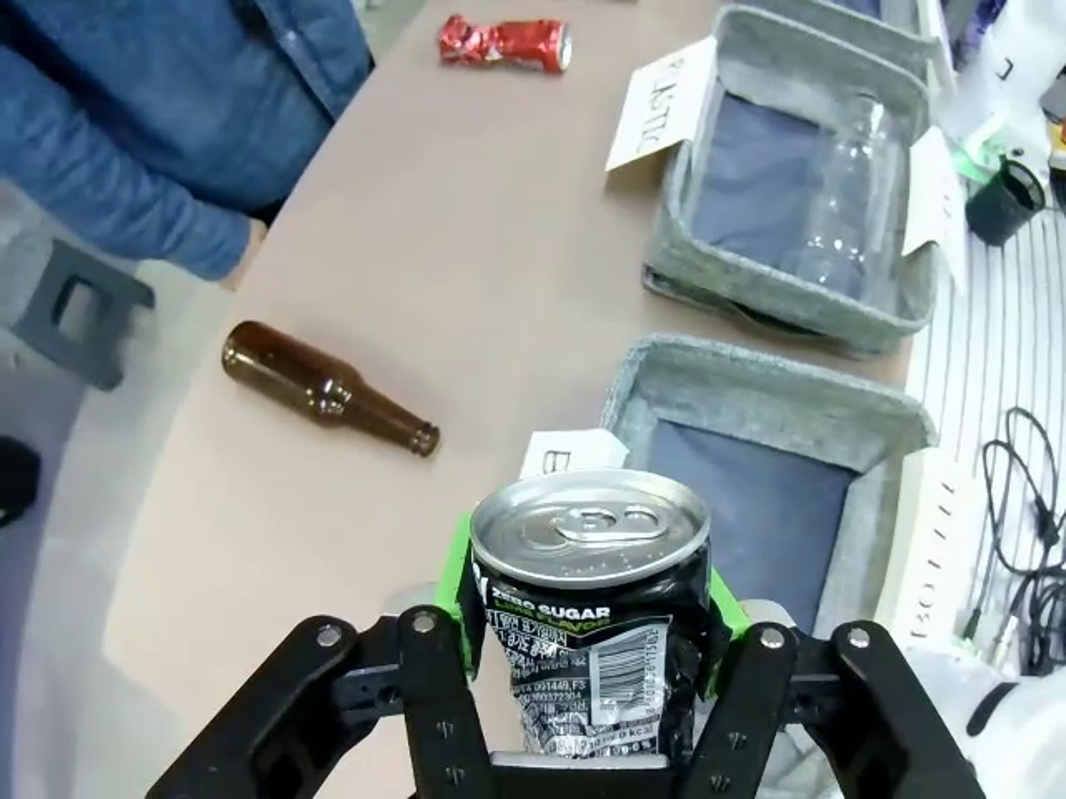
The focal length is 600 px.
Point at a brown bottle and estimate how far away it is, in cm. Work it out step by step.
Position in the image: (264, 358)
Edge pixels: (316, 421), (347, 364)
Apparent size = sqrt((347 - 316)^2 + (421 - 364)^2) = 65 px
Actual size: about 4.8 cm
Depth = focal length * actual size / apparent size = 600 * 4.8 / 65 = 44.3 cm
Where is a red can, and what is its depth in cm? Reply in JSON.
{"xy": [538, 42], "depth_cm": 49.9}
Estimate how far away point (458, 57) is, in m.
0.524
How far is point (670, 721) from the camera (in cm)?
12.4
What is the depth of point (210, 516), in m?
0.439
